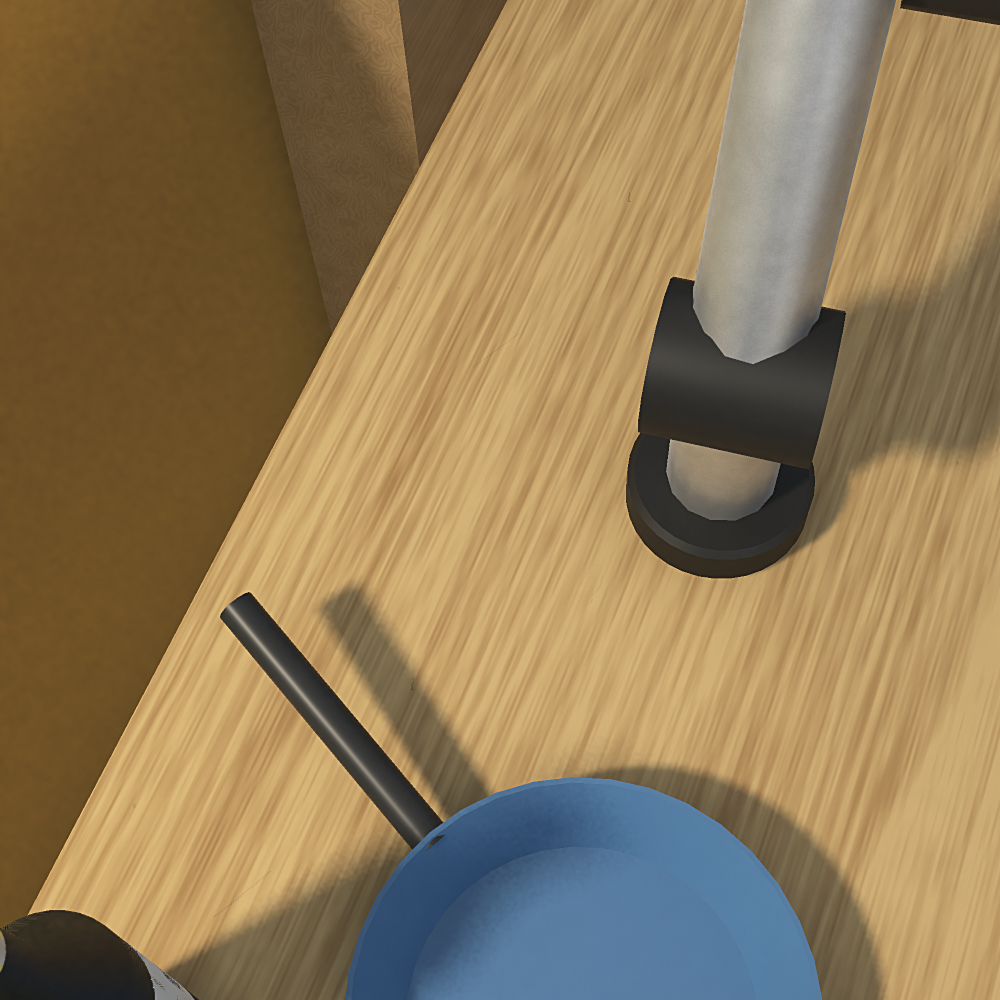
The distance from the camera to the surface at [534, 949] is 83 centimeters.
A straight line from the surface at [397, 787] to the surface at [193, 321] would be 60 centimeters long.
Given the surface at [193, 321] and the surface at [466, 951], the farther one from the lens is the surface at [193, 321].
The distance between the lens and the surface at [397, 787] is 82 centimeters.
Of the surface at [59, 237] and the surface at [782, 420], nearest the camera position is the surface at [782, 420].
